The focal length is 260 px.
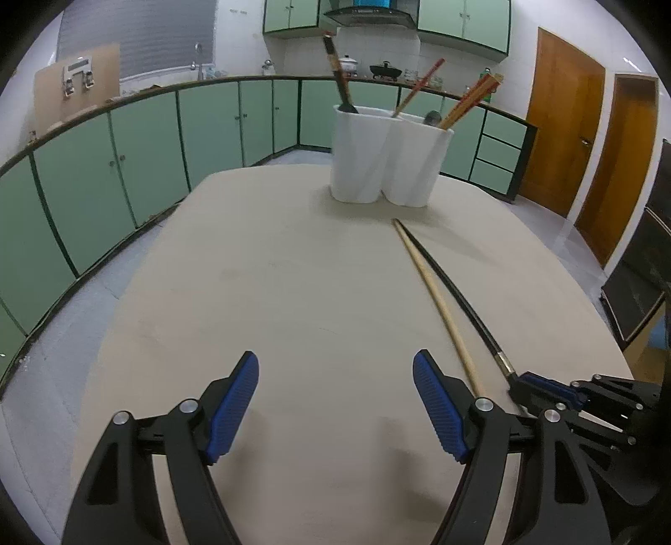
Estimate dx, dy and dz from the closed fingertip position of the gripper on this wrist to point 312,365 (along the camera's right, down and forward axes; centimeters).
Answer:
(-1.5, 1.8, 3.2)

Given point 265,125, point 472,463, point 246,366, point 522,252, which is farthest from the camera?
point 265,125

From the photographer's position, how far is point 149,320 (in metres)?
0.173

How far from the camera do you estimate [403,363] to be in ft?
0.551

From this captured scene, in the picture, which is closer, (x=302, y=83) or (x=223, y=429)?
(x=223, y=429)

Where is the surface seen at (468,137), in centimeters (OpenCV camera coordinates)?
(110.0, -121.5, 165.7)

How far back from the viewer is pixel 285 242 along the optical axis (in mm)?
256

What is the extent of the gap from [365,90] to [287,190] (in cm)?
209.4

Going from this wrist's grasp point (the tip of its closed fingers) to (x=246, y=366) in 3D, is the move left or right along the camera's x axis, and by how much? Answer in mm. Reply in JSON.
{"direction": "left", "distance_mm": 38}

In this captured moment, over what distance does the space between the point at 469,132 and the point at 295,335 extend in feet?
7.339

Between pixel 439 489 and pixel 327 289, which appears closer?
pixel 439 489

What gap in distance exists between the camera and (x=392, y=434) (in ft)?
0.429

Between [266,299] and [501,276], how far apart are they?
0.816 ft

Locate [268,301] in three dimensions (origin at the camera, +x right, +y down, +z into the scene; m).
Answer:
(-0.053, 0.013, 0.199)

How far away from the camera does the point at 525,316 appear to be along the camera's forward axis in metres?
0.205

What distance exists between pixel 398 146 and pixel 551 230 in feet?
7.408

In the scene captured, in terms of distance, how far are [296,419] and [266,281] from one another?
0.391 ft

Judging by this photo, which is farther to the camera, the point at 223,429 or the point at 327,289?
the point at 327,289

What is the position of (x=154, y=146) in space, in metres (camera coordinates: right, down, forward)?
(-0.967, -0.745, 0.974)

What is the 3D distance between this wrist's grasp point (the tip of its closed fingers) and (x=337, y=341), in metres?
0.048

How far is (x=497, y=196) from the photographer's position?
1.858 meters

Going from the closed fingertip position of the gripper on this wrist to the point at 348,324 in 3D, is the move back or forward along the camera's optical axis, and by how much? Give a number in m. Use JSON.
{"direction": "forward", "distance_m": 0.059}

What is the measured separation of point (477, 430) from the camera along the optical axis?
65mm

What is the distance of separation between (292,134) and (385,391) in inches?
100.70

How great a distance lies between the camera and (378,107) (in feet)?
5.906

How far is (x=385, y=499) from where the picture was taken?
10.2 centimetres

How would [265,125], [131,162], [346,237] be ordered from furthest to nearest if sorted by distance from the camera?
[265,125] → [131,162] → [346,237]
